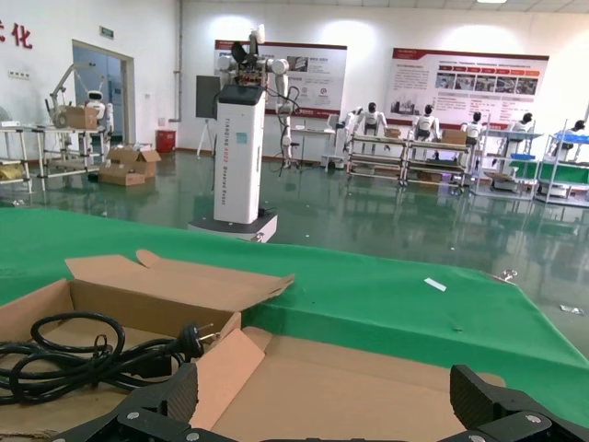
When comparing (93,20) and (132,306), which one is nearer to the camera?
(132,306)

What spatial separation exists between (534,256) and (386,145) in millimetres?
3098

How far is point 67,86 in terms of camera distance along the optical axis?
492.1 cm

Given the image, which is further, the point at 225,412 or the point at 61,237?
the point at 61,237

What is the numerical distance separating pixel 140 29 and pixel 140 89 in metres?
0.944

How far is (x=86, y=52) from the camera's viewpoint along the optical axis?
5.289m

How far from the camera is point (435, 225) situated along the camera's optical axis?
3.913 metres

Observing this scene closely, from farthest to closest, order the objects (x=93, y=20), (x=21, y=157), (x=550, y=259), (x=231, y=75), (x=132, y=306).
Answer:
(x=93, y=20), (x=21, y=157), (x=550, y=259), (x=231, y=75), (x=132, y=306)

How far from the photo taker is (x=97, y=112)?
4643 mm

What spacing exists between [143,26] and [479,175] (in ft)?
19.671

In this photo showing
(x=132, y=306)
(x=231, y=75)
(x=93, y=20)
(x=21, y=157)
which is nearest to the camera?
(x=132, y=306)

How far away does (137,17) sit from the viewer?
580.6cm

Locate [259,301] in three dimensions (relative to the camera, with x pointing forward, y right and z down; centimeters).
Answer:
(48.0, -5.0, 10.4)

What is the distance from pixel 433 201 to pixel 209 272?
477.0cm

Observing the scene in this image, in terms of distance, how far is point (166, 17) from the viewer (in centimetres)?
629.4

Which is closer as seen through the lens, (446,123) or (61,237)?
(61,237)

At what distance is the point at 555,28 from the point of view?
5.468 metres

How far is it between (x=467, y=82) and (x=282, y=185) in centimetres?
351.8

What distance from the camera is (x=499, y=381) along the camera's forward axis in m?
0.428

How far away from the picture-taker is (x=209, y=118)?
21.464 feet

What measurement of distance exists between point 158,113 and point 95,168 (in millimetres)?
2135

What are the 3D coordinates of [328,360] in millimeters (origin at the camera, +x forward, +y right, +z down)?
(442, 39, 168)

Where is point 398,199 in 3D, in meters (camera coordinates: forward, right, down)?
(4.904, 1.380, -0.325)
